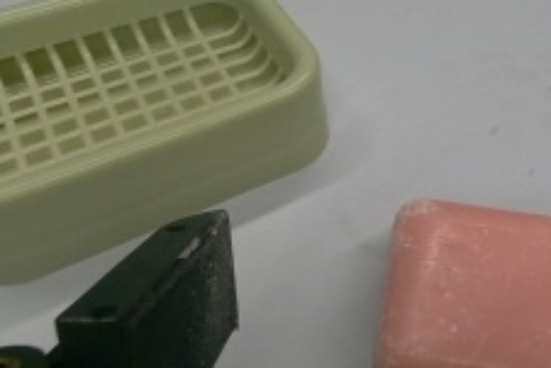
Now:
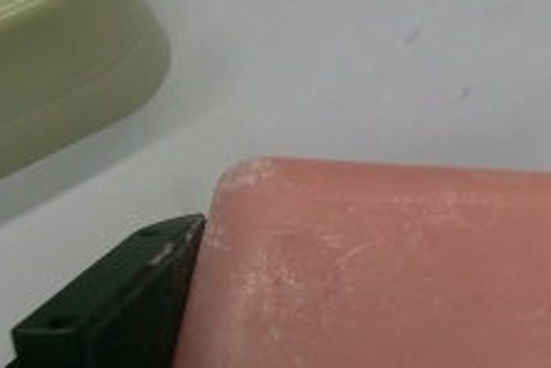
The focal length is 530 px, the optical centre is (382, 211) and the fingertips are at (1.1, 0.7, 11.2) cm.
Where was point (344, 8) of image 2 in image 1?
[446, 108]
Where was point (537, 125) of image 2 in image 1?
out of view
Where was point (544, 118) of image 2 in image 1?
out of view
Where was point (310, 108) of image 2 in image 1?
[425, 173]
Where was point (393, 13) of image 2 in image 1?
[480, 114]
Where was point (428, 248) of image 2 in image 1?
[531, 257]
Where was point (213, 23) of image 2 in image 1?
[356, 111]
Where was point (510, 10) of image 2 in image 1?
out of view
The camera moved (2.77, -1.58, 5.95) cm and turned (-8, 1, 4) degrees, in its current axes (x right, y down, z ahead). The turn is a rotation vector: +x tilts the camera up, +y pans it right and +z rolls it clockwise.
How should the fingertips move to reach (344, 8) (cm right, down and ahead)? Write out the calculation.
In image 1: (446, 108)
Lens distortion: small
With the camera's turn undone = (446, 108) rotated by (8, -1, -4) degrees = (429, 25)
Disparity in x = 429 - 344 = 85 px
Pixels from centre = 429 - 382 = 47 px
Depth = (focal length · move right - pixels from centre · move ahead) / disparity = (530 · 2.77 - 47 · 5.95) / 85 = (1468.1 - 279.65) / 85 = 1188.45 / 85 = 14.0 cm
Right of the camera = (x - centre x) · depth / focal length = (344 - 382) · 14.0 / 530 = -1.0 cm
Down from the camera = (y - centre y) · depth / focal length = (8 - 211) · 14.0 / 530 = -5.4 cm
Offset = (right, down, depth) - fingertips = (-1.0, -5.4, 14.0) - (1.1, 0.7, 11.2) = (-2.1, -6.1, 2.8) cm
Would the fingertips close on that exact spot? no
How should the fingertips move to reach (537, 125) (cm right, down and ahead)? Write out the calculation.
In image 1: out of view, so can't triangulate
Estimated depth ≈ 12.5 cm
Right of the camera = (x - centre x) · depth / focal length = (537 - 382) · 12.5 / 530 = 3.7 cm
Down from the camera = (y - centre y) · depth / focal length = (125 - 211) · 12.5 / 530 = -2.0 cm
Offset = (right, down, depth) - fingertips = (3.7, -2.0, 12.5) - (1.1, 0.7, 11.2) = (2.6, -2.7, 1.3) cm
Would the fingertips close on that exact spot? no
